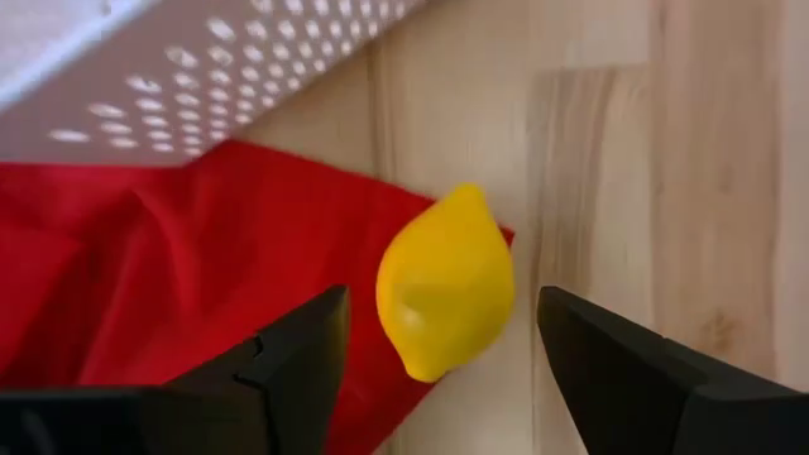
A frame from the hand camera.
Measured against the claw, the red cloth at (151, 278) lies left.
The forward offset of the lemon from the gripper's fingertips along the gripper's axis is 1.0 cm.
